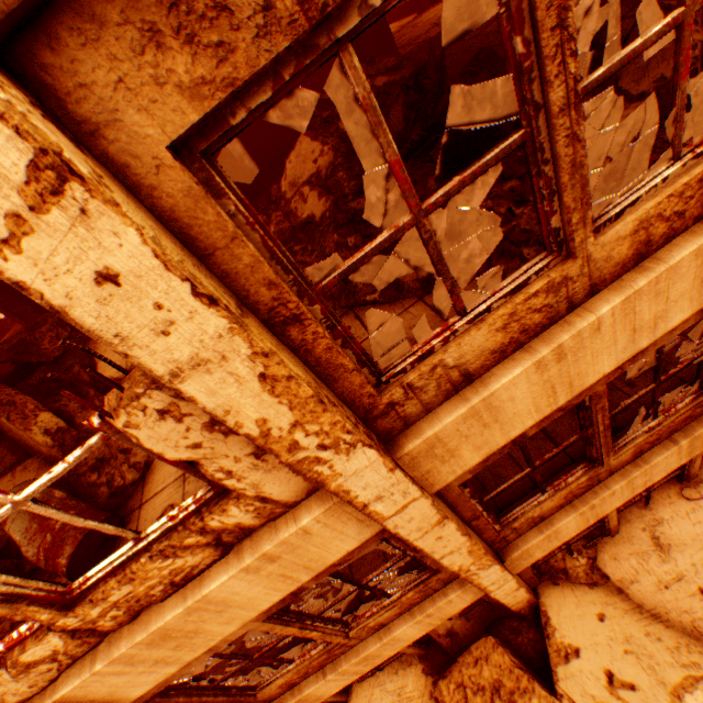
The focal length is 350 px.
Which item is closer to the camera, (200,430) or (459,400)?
(200,430)

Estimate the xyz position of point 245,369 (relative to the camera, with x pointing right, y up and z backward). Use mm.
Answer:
(-433, -74, -1438)

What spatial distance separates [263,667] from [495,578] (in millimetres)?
3439

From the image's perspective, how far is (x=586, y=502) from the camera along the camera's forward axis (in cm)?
408

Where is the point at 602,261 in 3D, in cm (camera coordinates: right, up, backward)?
(149, 53, -209)

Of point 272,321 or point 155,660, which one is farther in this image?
point 155,660

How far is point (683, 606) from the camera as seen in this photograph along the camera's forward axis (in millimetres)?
4688

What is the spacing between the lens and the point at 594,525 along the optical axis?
5344 mm

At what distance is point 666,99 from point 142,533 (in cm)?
479

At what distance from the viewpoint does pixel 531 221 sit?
285cm

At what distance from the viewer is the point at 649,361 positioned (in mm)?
4711

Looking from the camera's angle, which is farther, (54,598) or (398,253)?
(398,253)

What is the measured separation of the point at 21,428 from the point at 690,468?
8.57 meters

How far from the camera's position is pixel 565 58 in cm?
139

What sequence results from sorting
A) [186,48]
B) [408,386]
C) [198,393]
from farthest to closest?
[408,386] → [198,393] → [186,48]

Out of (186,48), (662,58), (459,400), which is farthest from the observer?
(662,58)

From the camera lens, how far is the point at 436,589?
4254 mm

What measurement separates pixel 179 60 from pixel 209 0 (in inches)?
6.9

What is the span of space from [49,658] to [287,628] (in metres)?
1.87

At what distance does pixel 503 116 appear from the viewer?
3.13m

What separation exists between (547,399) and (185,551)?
266 cm

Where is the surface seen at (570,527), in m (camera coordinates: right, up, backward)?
(2.67, -2.15, -4.28)

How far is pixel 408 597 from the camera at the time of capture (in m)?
4.08
